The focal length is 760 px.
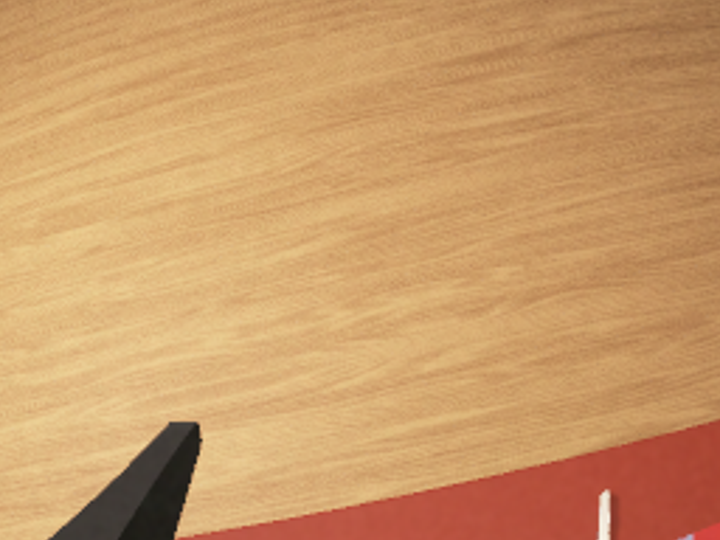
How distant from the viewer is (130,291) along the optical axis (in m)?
1.658

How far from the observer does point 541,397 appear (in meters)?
1.367

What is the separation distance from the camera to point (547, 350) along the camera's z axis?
1409 mm

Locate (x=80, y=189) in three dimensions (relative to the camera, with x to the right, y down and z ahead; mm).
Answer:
(-714, -211, 1837)

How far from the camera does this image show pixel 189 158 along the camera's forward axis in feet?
5.927

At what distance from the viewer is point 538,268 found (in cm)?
149.4

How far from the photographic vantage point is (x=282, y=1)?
6.642ft

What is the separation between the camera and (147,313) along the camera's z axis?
5.318 feet

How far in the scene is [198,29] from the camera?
203.6 cm

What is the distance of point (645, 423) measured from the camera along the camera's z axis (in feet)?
4.278
